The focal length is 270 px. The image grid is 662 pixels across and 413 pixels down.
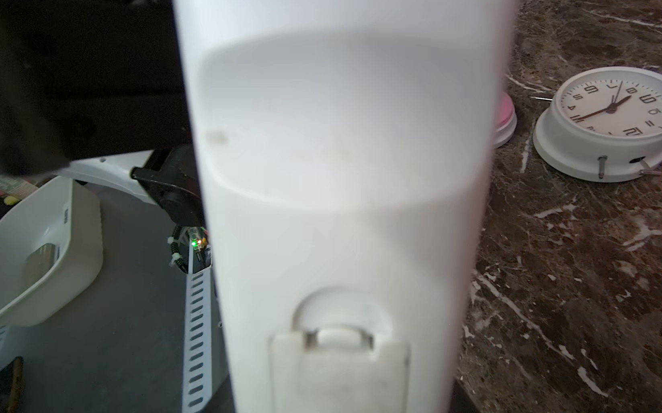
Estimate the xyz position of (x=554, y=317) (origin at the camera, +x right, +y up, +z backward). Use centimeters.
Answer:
(20.1, -9.3, -23.7)

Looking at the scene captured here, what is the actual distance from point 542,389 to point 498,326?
50 millimetres

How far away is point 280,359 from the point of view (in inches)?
2.01

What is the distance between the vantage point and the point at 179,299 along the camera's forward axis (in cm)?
37.7

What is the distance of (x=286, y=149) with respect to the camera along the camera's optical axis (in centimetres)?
4.1

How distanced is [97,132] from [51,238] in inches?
24.20

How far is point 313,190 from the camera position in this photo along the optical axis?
4.2 centimetres

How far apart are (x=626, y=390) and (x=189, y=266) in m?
0.481

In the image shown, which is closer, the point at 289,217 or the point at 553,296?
the point at 289,217

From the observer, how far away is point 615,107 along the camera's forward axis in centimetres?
26.5

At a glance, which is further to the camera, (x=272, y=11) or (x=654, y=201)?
(x=654, y=201)

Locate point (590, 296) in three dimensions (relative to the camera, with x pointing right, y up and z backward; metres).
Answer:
(0.233, -0.075, -0.236)

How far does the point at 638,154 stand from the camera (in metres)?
0.246

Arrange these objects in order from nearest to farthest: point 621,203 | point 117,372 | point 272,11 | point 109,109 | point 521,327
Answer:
point 272,11 < point 109,109 < point 521,327 < point 621,203 < point 117,372

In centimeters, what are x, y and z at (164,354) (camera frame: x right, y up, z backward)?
(-20.7, -17.3, -34.2)

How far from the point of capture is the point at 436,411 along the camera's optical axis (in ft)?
0.190

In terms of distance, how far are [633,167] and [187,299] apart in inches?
20.80

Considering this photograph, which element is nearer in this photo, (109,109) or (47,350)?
(109,109)

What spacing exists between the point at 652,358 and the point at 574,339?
0.049m

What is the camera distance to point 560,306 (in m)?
0.239

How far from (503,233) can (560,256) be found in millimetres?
51

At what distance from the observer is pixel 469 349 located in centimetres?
24.6

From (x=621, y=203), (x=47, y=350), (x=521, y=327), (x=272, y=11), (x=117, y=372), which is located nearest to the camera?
(x=272, y=11)
